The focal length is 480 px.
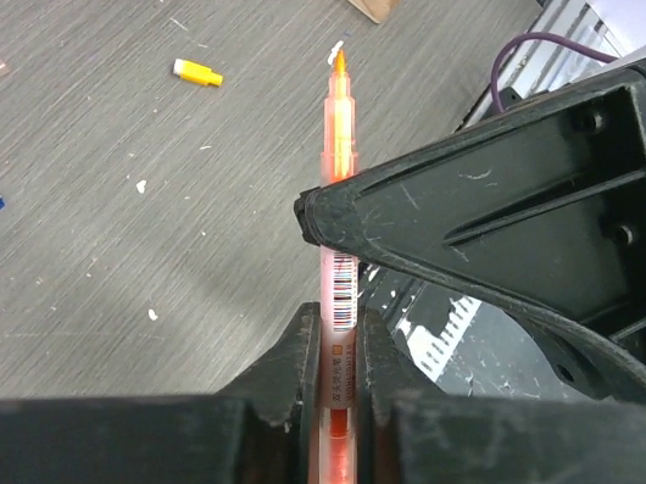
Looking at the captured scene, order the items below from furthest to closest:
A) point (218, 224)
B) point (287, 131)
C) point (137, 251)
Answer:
point (287, 131)
point (218, 224)
point (137, 251)

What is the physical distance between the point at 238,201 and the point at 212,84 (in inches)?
4.29

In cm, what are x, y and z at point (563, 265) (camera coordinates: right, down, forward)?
(6.2, 0.6, 12.0)

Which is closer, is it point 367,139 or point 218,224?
point 218,224

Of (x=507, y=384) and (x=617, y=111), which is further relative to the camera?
(x=507, y=384)

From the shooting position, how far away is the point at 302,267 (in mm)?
444

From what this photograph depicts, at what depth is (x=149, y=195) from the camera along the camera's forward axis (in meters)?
0.405

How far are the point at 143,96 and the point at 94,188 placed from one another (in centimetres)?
9.0

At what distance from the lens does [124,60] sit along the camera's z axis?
41.5cm

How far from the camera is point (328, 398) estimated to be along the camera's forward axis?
0.120m

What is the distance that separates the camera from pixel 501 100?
1.822 feet

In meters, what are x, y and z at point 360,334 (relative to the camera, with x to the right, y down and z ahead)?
(0.009, 0.023, 0.115)

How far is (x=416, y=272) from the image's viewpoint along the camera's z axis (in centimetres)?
11.8

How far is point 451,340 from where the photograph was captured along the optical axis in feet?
1.600

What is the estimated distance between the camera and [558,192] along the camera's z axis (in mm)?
118

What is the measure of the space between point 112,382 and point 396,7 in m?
0.469

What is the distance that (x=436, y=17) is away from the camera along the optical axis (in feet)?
1.801

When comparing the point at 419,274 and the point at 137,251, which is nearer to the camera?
the point at 419,274

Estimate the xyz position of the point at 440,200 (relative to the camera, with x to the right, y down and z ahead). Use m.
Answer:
(0.029, -0.010, 0.116)

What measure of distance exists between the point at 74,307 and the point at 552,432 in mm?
401

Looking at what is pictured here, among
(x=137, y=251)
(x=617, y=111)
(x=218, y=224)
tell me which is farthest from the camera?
(x=218, y=224)

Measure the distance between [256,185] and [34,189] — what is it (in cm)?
17.5

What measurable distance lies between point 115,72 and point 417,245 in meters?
0.382
